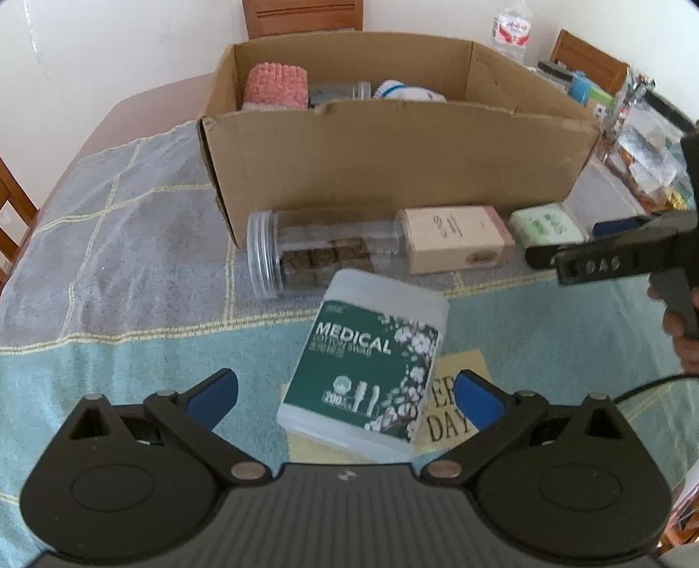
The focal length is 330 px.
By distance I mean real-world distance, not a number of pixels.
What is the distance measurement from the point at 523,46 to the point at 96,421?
64.0 cm

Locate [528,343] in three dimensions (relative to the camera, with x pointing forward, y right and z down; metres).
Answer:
(0.192, 0.117, 0.038)

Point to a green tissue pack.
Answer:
[547, 225]

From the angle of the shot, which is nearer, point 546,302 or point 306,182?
point 306,182

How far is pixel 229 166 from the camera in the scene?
170 millimetres

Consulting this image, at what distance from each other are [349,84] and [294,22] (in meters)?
0.810

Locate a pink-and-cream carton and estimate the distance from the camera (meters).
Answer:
[455, 239], 0.208 meters

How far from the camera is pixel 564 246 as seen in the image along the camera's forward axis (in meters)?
0.196

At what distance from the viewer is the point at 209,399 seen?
0.107 metres

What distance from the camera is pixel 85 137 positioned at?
0.892m

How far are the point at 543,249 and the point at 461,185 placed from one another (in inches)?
3.08

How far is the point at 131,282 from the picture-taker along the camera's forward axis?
8.20 inches

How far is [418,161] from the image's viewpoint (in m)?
0.190

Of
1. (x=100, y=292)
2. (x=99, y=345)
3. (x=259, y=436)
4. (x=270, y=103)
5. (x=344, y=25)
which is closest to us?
(x=259, y=436)

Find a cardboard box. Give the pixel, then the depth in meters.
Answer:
(395, 167), 0.191 meters

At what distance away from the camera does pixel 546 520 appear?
38 millimetres

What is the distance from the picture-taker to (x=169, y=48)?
778 millimetres

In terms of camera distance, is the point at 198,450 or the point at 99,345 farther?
the point at 99,345

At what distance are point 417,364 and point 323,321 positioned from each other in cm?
4.7

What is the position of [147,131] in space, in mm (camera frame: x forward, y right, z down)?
(366, -279, -214)
